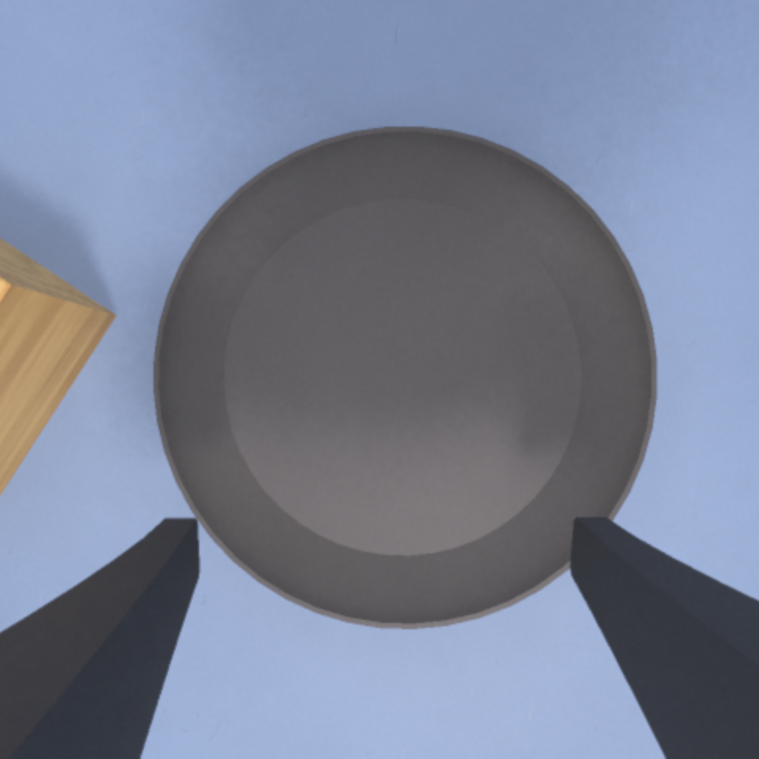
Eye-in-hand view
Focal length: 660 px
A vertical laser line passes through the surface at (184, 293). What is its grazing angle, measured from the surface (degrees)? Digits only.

53

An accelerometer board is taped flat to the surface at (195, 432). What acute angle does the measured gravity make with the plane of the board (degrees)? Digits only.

63

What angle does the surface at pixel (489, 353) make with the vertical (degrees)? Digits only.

90

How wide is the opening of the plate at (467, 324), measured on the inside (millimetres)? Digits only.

141

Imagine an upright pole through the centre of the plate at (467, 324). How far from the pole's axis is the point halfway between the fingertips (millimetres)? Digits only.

39

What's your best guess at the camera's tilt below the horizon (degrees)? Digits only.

88

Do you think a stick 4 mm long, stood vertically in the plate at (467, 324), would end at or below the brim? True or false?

true

